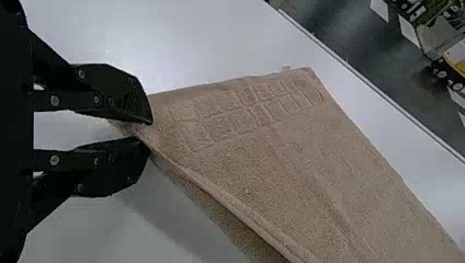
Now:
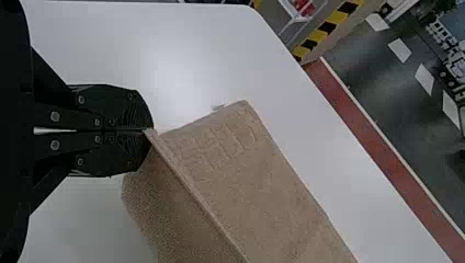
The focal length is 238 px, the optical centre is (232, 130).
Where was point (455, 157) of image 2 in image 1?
[422, 74]
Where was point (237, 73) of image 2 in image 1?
[211, 26]
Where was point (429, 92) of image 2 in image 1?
[386, 19]
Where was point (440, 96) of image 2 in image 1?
[397, 21]
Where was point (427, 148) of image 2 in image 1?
[395, 72]
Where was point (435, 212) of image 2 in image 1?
hidden
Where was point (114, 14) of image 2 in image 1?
out of view
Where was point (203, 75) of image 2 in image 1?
[172, 35]
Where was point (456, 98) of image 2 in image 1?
[411, 18]
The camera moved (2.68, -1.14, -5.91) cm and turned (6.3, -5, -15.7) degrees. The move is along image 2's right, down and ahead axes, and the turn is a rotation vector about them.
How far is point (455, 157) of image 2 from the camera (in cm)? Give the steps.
Same point in image 1: (422, 74)
Lens distortion: small
Corrected for the turn = (422, 74) rotated by (-6.3, 5, 15.7) degrees = (462, 157)
Shift in x = 462 - 455 = 7 px, too small to triangulate
Estimated depth: about 396.0 cm
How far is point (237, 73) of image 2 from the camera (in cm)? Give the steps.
Same point in image 1: (211, 26)
Lens distortion: small
Corrected for the turn = (211, 26) rotated by (-6.3, 5, 15.7) degrees = (256, 57)
Shift in x = 256 - 237 = 19 px
Pixels from centre = 256 - 232 = 24 px
Depth = (focal length * move right - pixels from centre * move ahead) / shift = (238 * 2.68 - 24 * (-5.91)) / 19 = (637.84 - (-141.84)) / 19 = 779.68 / 19 = 41.0 cm
